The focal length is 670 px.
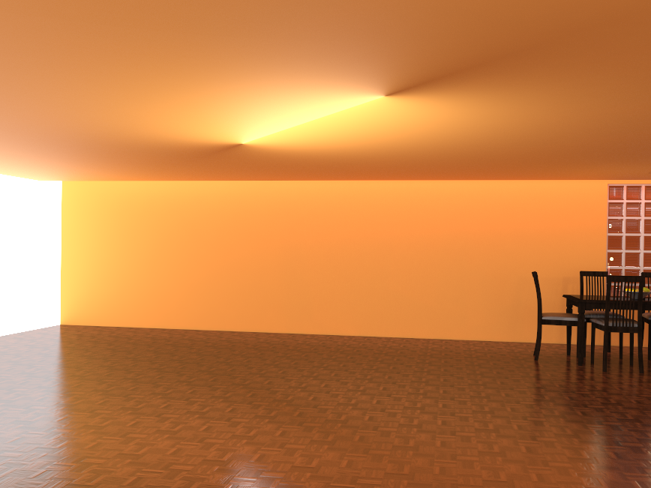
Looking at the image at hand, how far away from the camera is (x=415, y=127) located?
156 inches

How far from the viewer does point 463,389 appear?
469 centimetres

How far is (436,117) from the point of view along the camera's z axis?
3651mm

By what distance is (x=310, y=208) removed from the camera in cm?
761

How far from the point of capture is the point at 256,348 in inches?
255

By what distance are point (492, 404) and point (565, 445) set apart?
90 cm

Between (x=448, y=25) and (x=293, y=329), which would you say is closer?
(x=448, y=25)

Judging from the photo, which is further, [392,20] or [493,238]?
[493,238]

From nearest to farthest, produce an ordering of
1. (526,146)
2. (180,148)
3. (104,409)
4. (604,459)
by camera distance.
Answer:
1. (604,459)
2. (104,409)
3. (526,146)
4. (180,148)

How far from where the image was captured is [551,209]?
23.4 feet

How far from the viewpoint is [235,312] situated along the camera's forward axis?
7.76 m

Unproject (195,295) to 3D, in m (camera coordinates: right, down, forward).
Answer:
(-1.53, 0.61, 7.85)

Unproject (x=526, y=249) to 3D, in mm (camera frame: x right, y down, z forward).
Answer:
(2170, 57, 7170)

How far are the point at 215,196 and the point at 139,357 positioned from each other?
8.35 feet

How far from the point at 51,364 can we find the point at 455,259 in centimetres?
420

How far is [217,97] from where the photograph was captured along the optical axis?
3254 millimetres

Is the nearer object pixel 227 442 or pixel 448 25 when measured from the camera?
pixel 448 25

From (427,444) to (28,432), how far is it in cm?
208

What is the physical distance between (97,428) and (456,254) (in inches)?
184

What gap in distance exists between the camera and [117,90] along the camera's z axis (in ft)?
10.3

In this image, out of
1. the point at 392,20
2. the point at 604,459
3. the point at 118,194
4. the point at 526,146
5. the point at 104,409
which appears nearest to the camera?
the point at 392,20

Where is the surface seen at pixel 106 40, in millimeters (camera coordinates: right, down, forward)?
(-782, -724, 2393)

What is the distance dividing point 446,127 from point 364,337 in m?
3.85
